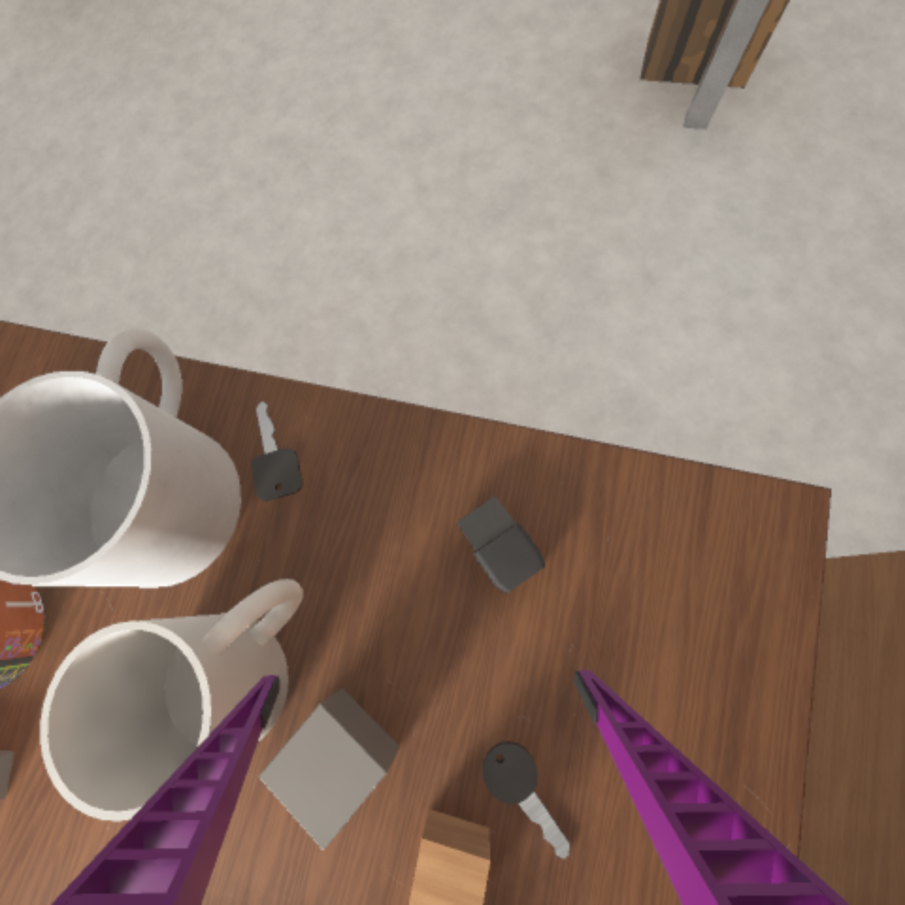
**From the wrist camera view, how far is the key located at 274,464 from the fingertips in centimeters? A rough figure will do.**
17cm.

**From the wrist camera view, how far is the mug located at 153,698 from the fingertips in centimeters? A rough figure will do.**
18cm.

**From the wrist camera view, how far is the key located at 521,787 from the fingertips in centimeters? A rough figure will do.**
13cm.

**From the wrist camera view, how far is the mug located at 85,481 from the fingertips in centimeters? A rough figure will do.**
24cm.

**From the wrist camera view, how far is the cube located at 330,766 from the fingertips in centimeters? A rough figure will do.**
10cm.

